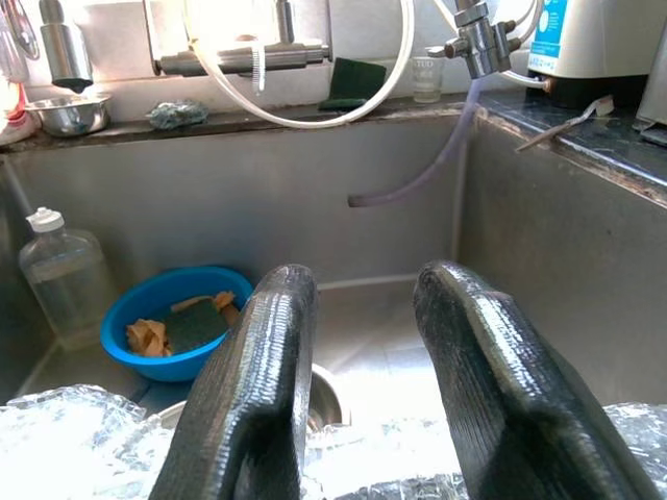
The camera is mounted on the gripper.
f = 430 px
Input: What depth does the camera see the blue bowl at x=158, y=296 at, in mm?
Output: 495 mm.
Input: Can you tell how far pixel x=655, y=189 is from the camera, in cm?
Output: 24.4 cm.
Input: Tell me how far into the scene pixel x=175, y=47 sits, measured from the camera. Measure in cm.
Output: 43.3 cm.
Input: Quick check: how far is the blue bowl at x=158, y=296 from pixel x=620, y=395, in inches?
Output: 18.2 in.
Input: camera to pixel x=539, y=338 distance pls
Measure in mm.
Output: 65 mm.
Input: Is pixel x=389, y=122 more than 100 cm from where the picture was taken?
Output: No.
